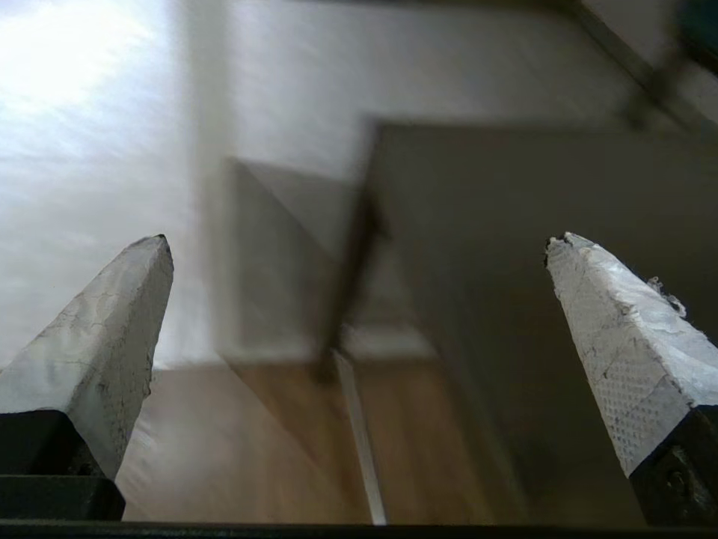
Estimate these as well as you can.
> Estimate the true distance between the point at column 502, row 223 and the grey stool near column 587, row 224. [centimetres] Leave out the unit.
7.6
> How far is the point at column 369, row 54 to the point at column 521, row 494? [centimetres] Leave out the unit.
182.0
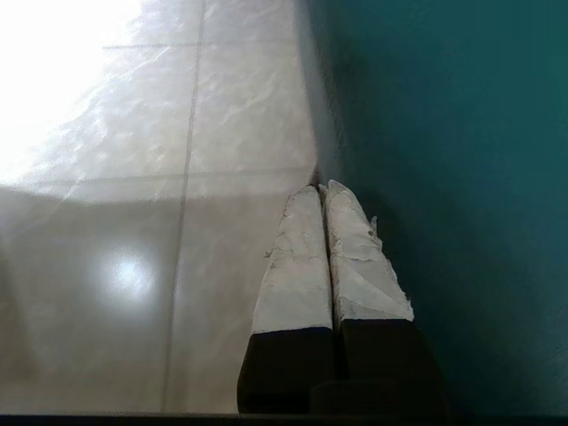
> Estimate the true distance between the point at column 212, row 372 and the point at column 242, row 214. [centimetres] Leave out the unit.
35.3
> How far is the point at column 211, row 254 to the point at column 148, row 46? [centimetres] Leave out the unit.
86.6
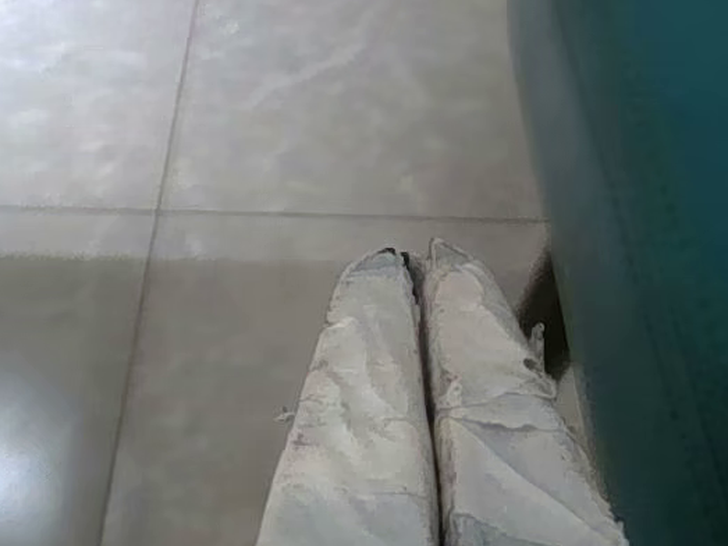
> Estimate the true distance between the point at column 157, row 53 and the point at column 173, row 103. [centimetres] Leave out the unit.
10.9
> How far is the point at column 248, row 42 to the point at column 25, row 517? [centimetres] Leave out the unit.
72.3
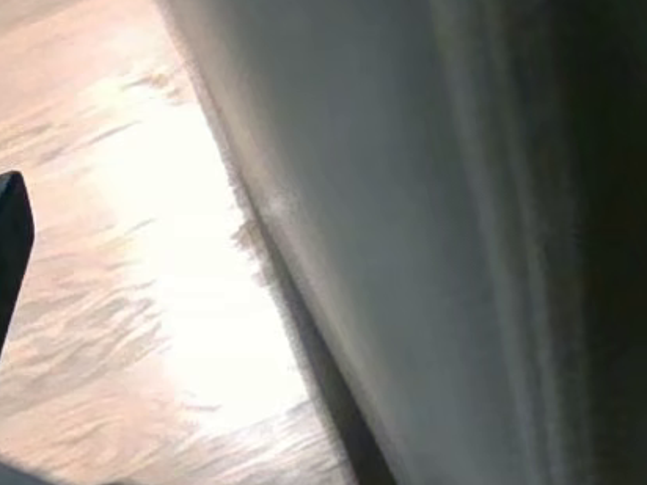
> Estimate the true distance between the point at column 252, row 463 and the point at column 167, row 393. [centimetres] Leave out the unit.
12.9
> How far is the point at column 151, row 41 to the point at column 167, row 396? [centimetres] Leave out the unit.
62.2
